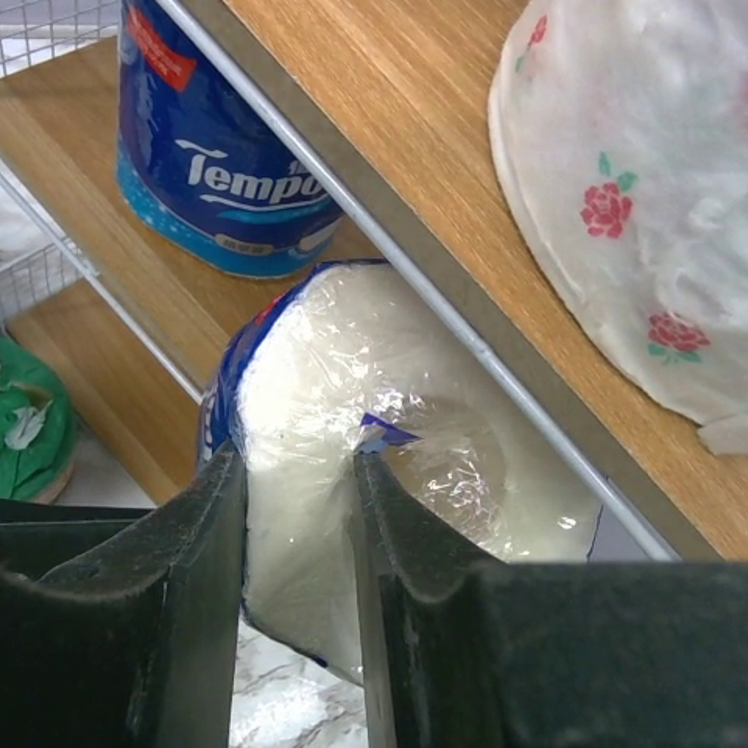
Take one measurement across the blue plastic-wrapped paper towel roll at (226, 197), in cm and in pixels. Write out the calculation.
True span ≈ 10.3 cm
Edges: (120, 79), (293, 271)
Span in the image = √((293 - 120)² + (271 - 79)²) = 258 px
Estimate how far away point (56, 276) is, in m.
0.50
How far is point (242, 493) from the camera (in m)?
0.12
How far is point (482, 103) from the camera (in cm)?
12.7
